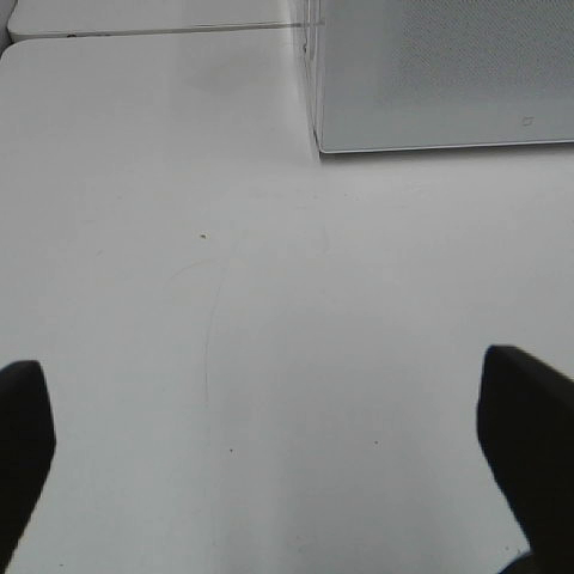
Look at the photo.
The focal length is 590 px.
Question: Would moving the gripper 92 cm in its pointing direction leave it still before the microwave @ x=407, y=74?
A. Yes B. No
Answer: B

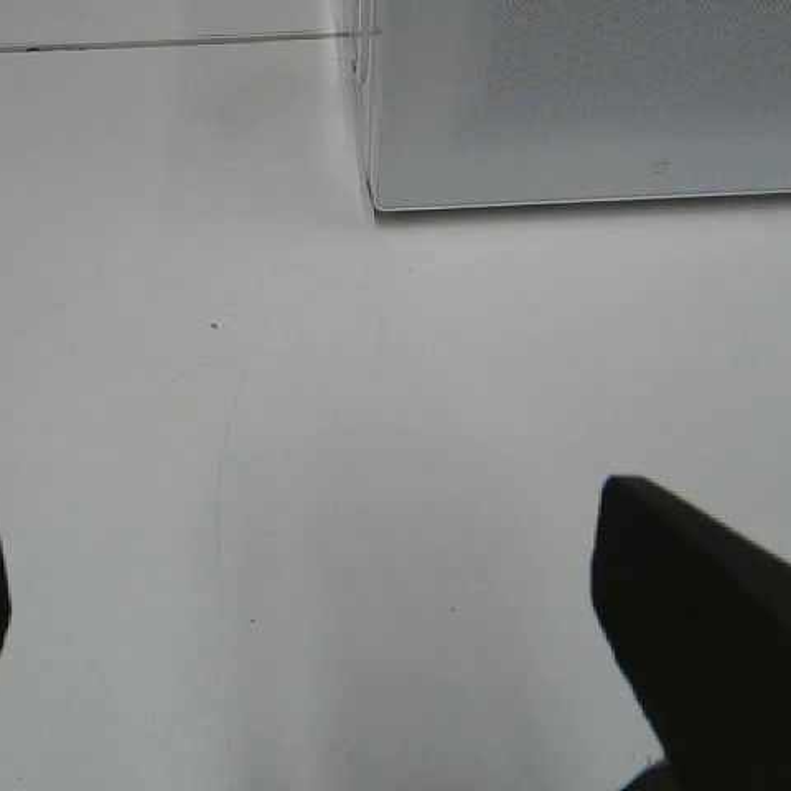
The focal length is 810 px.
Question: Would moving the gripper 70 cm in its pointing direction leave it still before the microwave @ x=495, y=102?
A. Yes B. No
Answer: B

